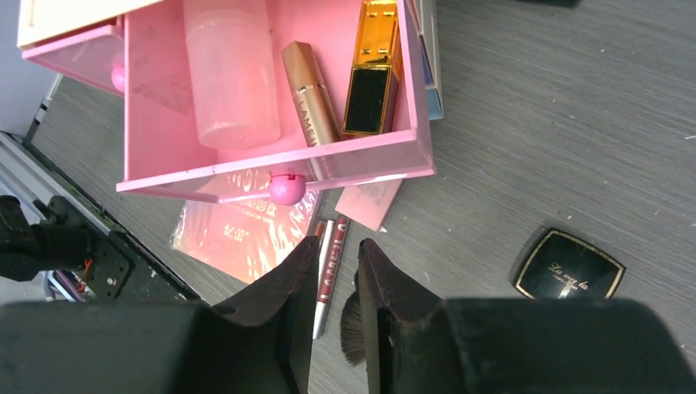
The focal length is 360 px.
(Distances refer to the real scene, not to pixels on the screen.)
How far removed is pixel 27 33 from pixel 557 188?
1.324 ft

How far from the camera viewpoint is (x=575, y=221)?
310 millimetres

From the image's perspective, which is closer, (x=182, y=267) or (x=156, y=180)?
(x=156, y=180)

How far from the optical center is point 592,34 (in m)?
0.318

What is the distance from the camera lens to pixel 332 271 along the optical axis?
0.374 metres

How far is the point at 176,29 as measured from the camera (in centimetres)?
21.4

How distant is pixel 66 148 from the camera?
0.552m

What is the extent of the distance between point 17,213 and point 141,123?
1.206ft

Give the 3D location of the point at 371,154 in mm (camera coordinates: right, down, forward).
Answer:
(11, -19, 147)

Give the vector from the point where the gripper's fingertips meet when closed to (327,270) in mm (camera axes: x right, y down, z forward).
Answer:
(-13, 55, 225)

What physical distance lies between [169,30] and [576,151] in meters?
0.334

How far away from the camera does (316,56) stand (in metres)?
0.213

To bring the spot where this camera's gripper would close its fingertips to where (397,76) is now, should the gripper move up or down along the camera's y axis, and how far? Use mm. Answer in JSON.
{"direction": "up", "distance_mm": 86}

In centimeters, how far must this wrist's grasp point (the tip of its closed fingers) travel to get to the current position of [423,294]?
6.8

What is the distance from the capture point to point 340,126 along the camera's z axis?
0.667 ft

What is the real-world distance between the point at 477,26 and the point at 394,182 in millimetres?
177

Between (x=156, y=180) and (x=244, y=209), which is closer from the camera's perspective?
(x=156, y=180)

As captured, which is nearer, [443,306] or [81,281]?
[443,306]

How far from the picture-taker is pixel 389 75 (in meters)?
0.184

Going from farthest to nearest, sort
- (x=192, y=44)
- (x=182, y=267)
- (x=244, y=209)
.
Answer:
(x=182, y=267) → (x=244, y=209) → (x=192, y=44)

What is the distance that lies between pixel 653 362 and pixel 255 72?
208 mm

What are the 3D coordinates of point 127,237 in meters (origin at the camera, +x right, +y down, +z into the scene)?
(-0.308, 0.052, 0.503)

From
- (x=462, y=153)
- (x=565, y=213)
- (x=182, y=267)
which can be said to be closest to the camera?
(x=565, y=213)

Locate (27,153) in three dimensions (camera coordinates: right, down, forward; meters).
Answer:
(-0.532, -0.080, 0.591)

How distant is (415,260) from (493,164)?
11.9 centimetres

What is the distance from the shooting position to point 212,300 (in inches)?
16.98

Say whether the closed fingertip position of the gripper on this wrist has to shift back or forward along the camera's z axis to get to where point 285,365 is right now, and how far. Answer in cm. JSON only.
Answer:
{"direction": "back", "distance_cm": 8.5}
